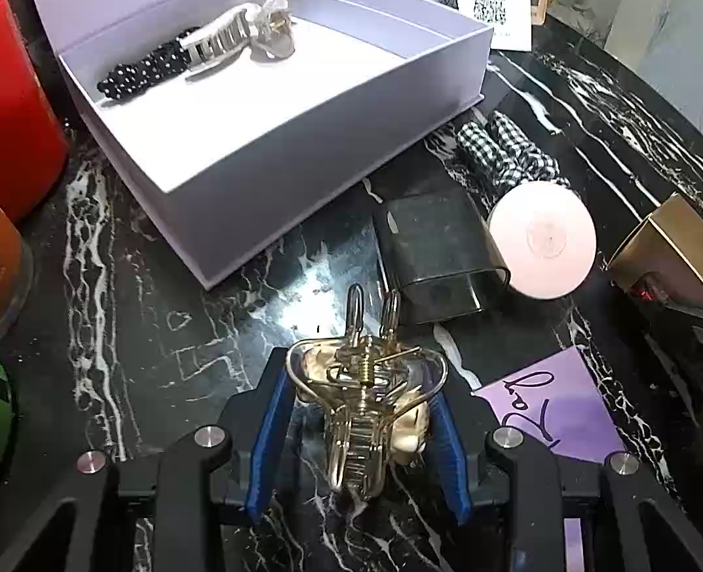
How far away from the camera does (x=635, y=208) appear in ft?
0.67

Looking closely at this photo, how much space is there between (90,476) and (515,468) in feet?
0.28

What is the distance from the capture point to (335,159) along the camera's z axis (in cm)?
18.2

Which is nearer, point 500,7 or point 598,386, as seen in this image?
point 598,386

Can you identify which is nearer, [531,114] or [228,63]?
[531,114]

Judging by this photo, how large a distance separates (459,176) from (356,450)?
165 mm

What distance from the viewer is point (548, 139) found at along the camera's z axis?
236mm

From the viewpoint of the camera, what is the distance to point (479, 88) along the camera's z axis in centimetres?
24.3

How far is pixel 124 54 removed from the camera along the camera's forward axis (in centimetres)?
24.2

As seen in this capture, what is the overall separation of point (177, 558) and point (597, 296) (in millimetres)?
197

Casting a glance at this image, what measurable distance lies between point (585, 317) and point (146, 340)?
0.20 meters

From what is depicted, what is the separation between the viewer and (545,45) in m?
0.32

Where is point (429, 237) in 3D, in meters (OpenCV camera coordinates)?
(0.029, -0.018, 0.145)

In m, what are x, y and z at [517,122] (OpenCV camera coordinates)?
(0.115, -0.110, 0.243)

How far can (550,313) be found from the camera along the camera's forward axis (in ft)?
0.55

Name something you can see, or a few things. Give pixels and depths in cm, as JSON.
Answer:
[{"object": "pink round tin", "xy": [543, 239], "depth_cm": 15.3}, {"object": "purple box", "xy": [334, 130], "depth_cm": 16.8}, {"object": "checked scrunchie", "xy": [507, 151], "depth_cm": 20.0}, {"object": "black marble table", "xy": [147, 338], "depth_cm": 16.0}, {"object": "dark case", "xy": [435, 252], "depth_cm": 14.1}, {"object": "open lilac box", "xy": [291, 121], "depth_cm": 14.6}]

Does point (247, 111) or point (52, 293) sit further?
point (247, 111)

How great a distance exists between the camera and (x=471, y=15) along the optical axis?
27.9 cm
